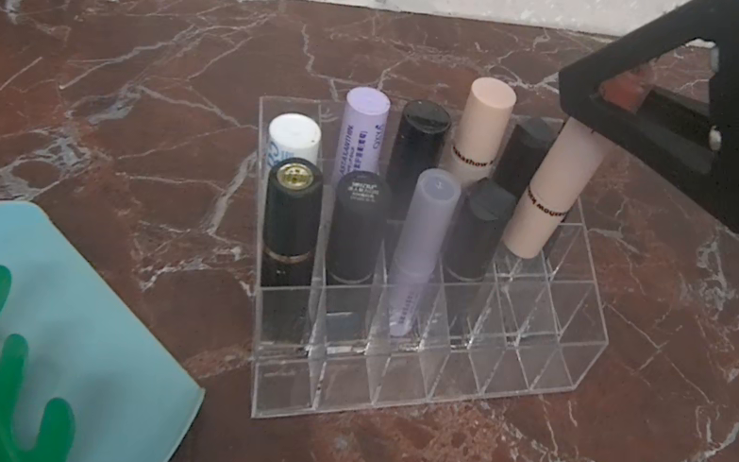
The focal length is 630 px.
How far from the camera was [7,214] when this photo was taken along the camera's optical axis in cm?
29.2

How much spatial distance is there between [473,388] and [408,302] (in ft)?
0.164

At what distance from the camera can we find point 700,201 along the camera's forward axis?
0.174 m

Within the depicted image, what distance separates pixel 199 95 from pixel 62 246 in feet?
0.391

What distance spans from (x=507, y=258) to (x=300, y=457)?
11.0cm

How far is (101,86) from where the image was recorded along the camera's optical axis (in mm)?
368

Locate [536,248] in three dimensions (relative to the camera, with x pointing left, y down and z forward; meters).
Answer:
(-0.070, 0.006, 0.257)

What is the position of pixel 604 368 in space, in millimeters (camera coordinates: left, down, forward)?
(-116, 62, 305)

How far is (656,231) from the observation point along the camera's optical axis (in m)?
0.375

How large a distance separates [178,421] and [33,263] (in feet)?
0.312

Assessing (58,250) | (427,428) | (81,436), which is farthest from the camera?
(58,250)

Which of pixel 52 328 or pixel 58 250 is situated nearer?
pixel 52 328

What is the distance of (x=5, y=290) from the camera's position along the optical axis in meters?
0.243

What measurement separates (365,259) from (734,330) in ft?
0.746

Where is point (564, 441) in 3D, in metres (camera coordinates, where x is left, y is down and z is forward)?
(-0.087, 0.084, 0.278)

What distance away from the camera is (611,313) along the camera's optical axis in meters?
0.328

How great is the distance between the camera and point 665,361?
12.38 inches

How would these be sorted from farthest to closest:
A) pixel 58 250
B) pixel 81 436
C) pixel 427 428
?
pixel 58 250 → pixel 427 428 → pixel 81 436

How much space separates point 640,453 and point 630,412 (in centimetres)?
1.8

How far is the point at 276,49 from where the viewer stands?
0.420 metres

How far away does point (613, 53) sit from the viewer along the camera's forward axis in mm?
190

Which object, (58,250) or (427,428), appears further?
(58,250)

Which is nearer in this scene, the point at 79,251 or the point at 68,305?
the point at 68,305
